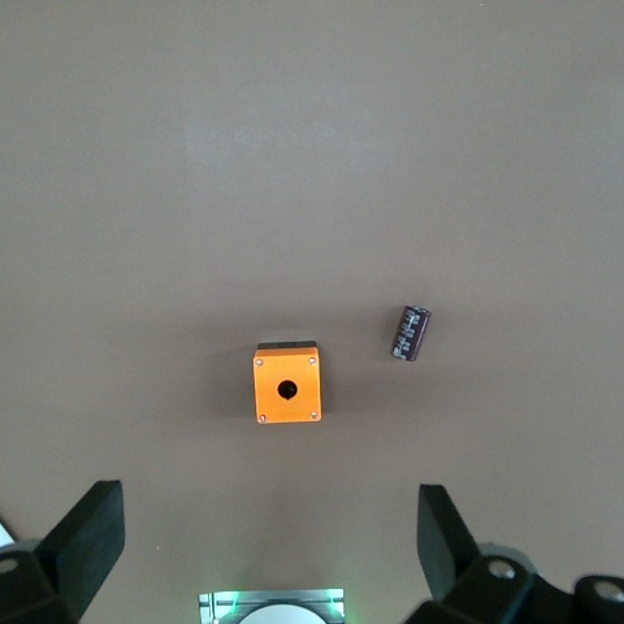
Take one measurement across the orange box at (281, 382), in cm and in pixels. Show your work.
Actual span: about 7.0 cm
Endpoints: (255, 384), (319, 381)
Span in the image = sqrt((319 - 255)^2 + (384 - 381)^2) = 64 px
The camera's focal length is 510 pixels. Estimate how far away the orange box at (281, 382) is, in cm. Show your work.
Distance = focal length * actual span / span in the image = 510 * 7.0 / 64 = 55.8 cm
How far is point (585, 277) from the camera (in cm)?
59.9
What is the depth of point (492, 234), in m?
0.587
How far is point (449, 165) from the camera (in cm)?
57.0
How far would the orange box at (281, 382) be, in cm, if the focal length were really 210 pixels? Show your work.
Distance = focal length * actual span / span in the image = 210 * 7.0 / 64 = 23.0 cm
